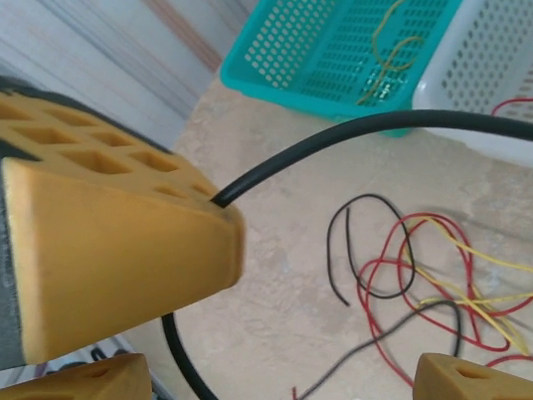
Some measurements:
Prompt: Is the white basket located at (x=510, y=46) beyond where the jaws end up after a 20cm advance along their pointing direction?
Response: yes

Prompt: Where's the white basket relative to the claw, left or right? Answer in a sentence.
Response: To bring the tool in line with the white basket, nudge it right.

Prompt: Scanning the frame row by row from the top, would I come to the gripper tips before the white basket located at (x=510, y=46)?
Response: No.

